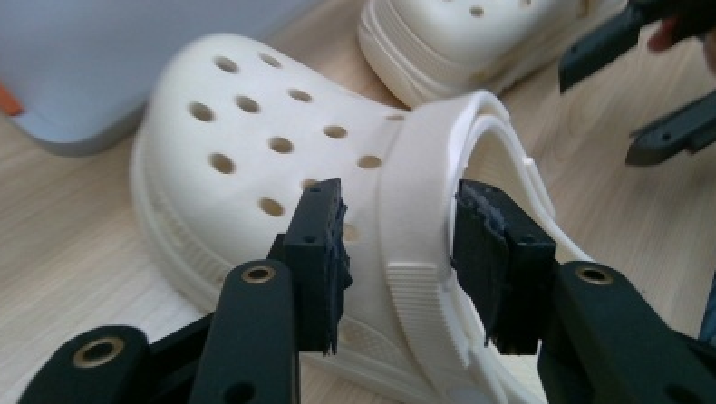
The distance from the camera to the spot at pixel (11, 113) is 18.1 centimetres.
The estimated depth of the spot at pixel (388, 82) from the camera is 23.8 centimetres.
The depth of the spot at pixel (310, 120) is 16.6 centimetres.
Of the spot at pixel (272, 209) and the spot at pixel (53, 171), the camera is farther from the spot at pixel (53, 171).
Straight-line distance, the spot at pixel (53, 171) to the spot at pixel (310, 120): 12.9 centimetres.
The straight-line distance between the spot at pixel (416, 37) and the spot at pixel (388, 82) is 3.3 centimetres.
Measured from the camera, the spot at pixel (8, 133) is 19.1 centimetres away.
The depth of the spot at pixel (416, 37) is 21.4 centimetres.
